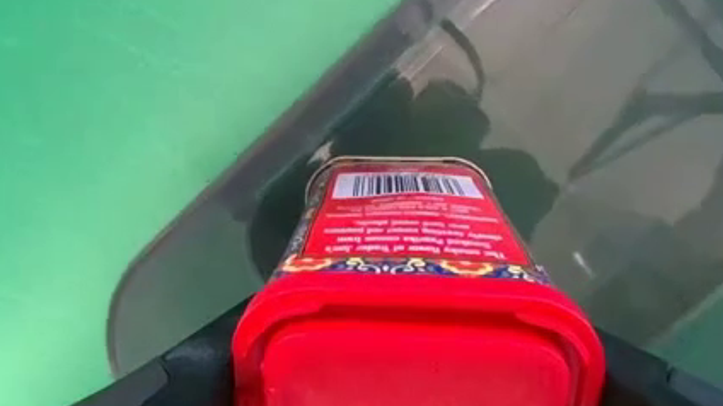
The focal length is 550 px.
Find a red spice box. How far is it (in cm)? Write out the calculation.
Pixel: (418, 353)
Opposite edges: (234, 340), (595, 340)
Apparent span = 595 - 234 = 361 px
Actual span ≈ 4.6 cm
Distance from the camera = focal length * actual span / apparent span = 550 * 4.6 / 361 = 7.0 cm
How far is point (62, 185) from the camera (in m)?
0.182
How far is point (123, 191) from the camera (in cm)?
18.2
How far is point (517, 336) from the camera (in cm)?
6.8
